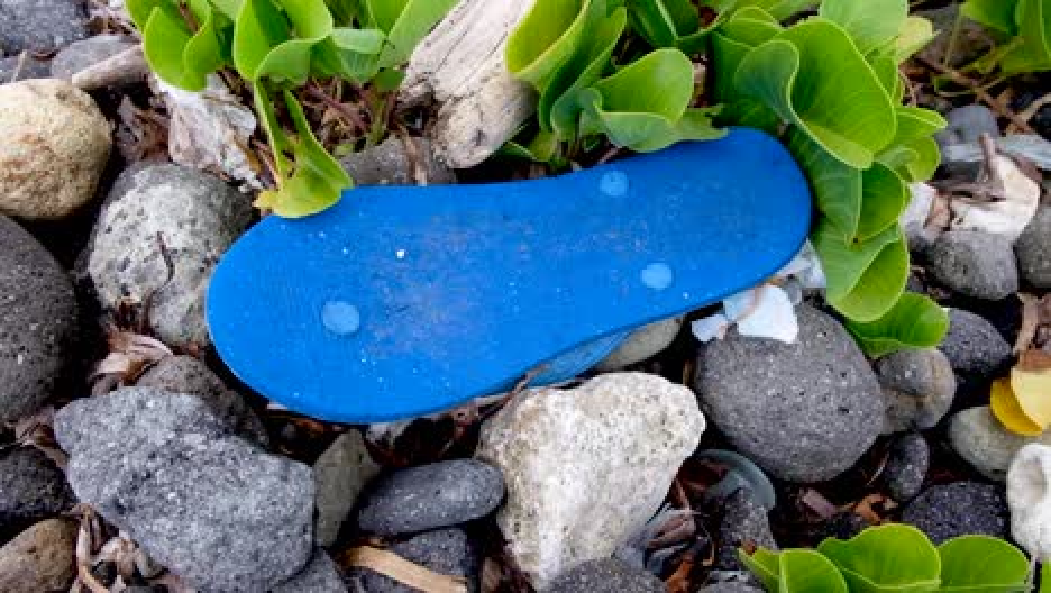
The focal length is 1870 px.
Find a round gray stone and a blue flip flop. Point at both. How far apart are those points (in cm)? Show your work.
Round gray stone: pixel (793, 398), depth ≈ 78.2 cm
Blue flip flop: pixel (495, 277), depth ≈ 76.8 cm
Gap across the image ≈ 13.4 cm
Depth gap = 78.2 - 76.8 = 1.4 cm
Straight-line distance = √(gap across the image² + depth gap²) = √(13.4² + 1.4²) = 13.5 cm
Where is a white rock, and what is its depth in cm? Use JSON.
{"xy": [587, 466], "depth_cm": 74.3}
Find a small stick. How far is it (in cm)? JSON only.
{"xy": [978, 93], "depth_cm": 93.9}
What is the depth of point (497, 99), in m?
0.78
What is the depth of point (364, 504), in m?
0.74
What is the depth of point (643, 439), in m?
0.75
